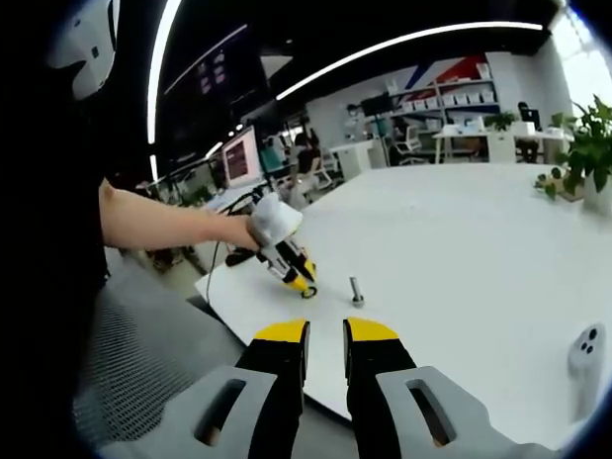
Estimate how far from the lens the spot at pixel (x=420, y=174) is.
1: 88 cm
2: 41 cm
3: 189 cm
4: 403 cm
1
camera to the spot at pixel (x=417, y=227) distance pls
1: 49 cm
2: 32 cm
1
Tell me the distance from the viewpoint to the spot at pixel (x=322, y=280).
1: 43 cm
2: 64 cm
1
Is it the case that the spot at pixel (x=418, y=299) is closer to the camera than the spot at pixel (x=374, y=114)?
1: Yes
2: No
1
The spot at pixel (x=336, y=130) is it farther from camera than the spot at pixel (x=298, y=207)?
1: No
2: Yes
2
